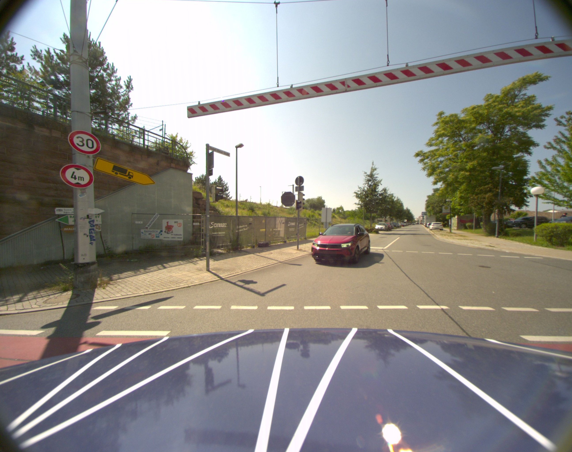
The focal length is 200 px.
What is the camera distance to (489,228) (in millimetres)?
19195

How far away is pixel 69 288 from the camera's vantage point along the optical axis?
542cm

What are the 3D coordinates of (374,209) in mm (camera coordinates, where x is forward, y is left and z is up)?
(30540, -13264, 2763)

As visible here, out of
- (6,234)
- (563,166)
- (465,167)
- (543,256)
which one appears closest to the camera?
(6,234)

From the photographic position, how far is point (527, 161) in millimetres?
18371

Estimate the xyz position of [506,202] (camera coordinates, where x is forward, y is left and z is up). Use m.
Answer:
(16.55, -18.05, 2.13)

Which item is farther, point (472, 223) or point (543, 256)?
point (472, 223)

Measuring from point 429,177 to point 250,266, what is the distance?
26811 mm

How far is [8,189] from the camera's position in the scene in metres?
7.05

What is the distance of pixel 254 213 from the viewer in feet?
94.3

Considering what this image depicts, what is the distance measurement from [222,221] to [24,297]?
6702 millimetres

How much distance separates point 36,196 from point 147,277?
18.8 ft

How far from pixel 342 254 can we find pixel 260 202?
129ft

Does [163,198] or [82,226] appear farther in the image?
[163,198]

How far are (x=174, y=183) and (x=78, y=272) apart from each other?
21.9ft

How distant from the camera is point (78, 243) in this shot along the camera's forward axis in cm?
850

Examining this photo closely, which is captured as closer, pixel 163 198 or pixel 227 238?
pixel 227 238

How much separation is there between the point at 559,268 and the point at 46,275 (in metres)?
17.6

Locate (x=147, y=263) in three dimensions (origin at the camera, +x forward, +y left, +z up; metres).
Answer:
(8.55, 5.92, -1.48)

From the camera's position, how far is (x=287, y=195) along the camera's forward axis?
1206 centimetres

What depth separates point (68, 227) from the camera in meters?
8.00

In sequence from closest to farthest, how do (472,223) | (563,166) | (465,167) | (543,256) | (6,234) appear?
(6,234)
(543,256)
(563,166)
(465,167)
(472,223)

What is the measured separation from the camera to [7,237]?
7042 millimetres
